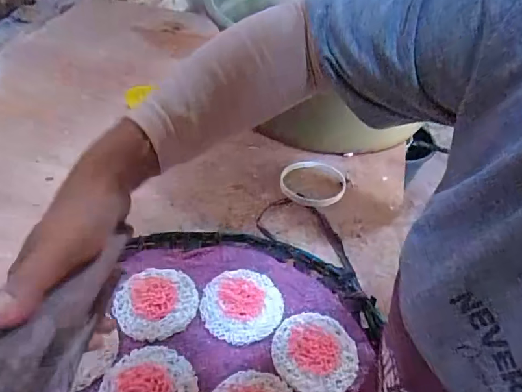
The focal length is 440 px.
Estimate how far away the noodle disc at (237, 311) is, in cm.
44.4
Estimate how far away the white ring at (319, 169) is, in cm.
61.1
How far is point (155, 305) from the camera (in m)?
0.44
